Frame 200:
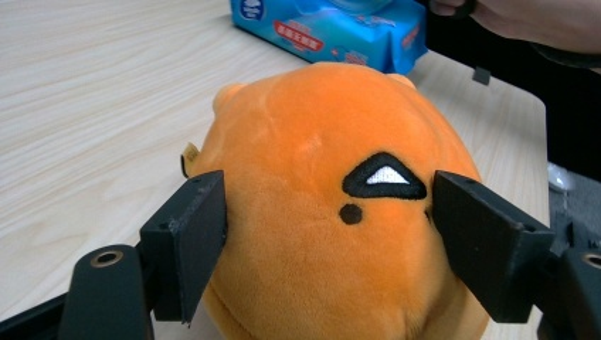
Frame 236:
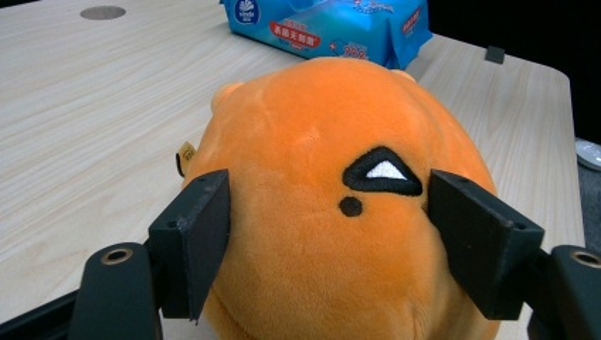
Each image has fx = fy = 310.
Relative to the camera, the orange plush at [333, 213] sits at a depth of 8 cm.
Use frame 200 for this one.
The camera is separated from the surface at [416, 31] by 32 cm.
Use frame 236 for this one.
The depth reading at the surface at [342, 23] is 28 cm.
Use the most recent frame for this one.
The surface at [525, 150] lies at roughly 25 cm from the camera.
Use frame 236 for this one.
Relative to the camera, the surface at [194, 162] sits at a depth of 11 cm.
